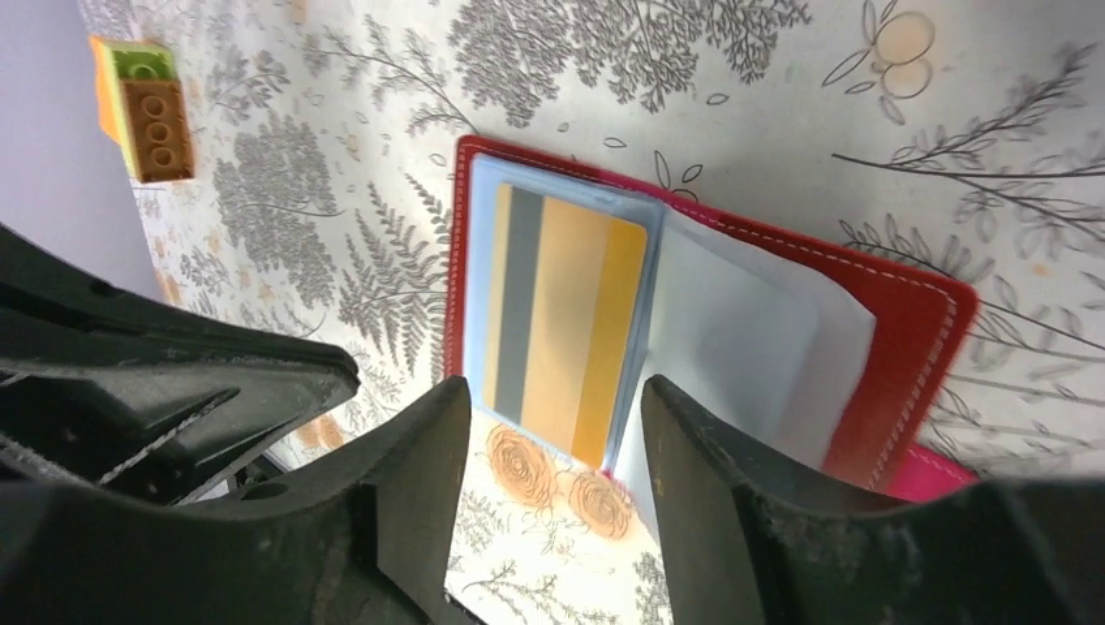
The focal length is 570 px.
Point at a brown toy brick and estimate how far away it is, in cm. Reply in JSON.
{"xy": [159, 137], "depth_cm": 36.2}
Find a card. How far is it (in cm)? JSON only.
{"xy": [566, 248], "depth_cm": 16.4}
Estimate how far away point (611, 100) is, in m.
0.161
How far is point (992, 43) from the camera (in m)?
0.105
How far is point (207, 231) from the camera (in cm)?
39.7
